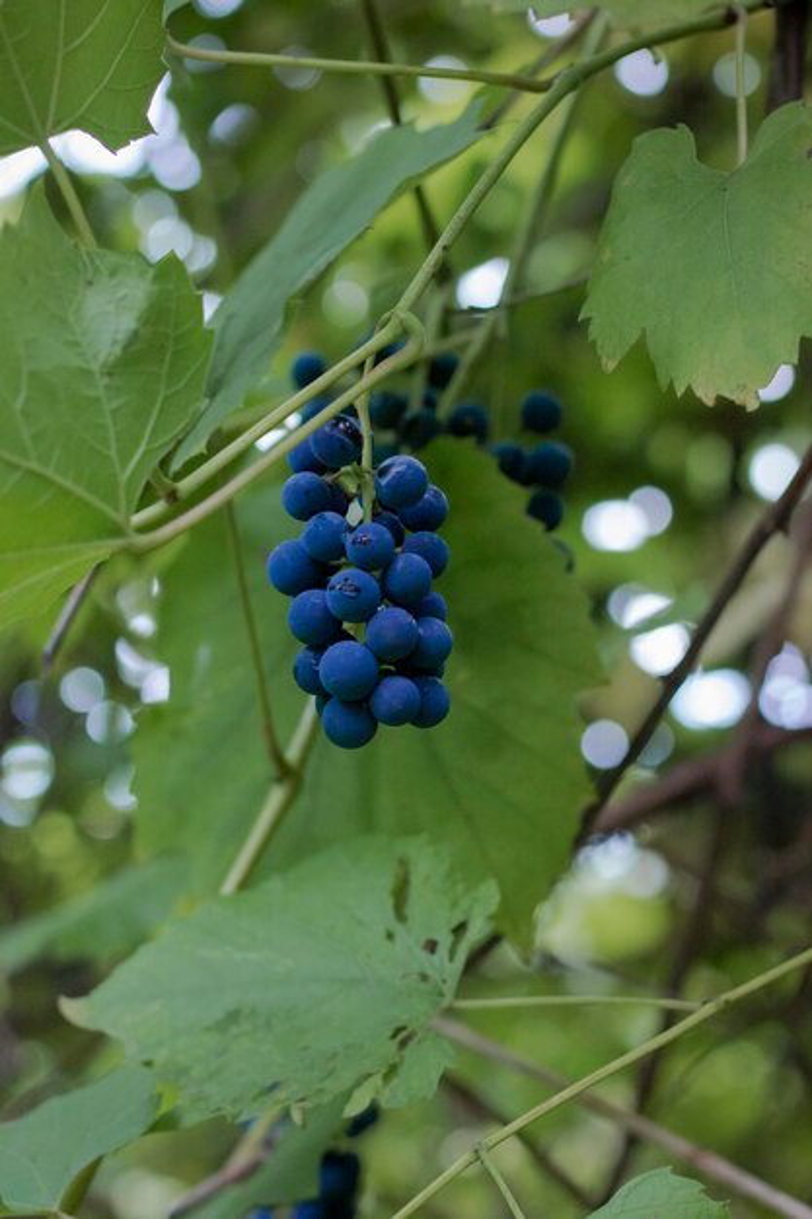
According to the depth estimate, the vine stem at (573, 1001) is 56.0 centimeters from the camera.
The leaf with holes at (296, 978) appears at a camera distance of 57.9 centimeters.
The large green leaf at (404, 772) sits 65.0 centimeters from the camera.
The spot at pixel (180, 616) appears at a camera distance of 67.7 centimeters.
